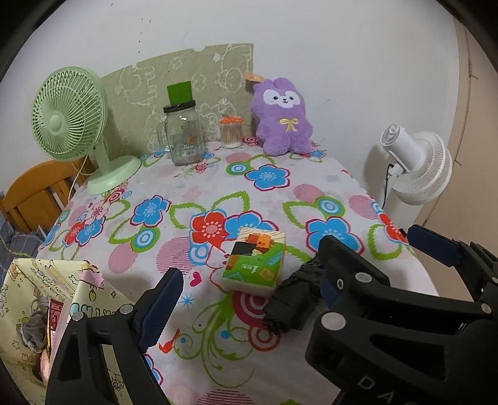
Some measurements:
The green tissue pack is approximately 53 mm in width.
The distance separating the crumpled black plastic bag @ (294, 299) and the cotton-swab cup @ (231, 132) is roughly 396 mm.
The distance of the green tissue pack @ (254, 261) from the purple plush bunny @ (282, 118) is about 326 mm.
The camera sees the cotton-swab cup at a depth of 424 mm.
